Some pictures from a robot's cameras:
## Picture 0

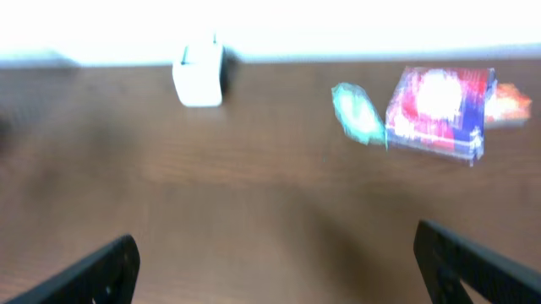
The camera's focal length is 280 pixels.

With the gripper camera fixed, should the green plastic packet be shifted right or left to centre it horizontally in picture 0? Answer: left
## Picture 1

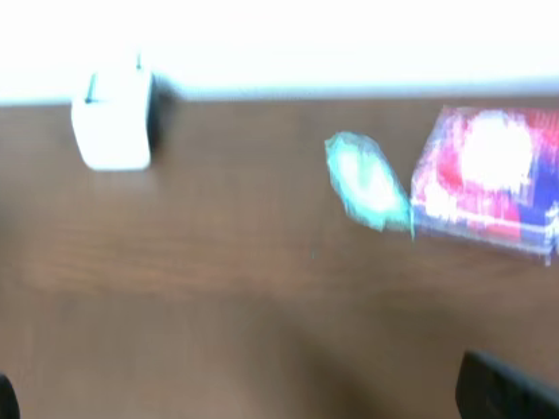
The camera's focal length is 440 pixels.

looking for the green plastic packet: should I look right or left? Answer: right
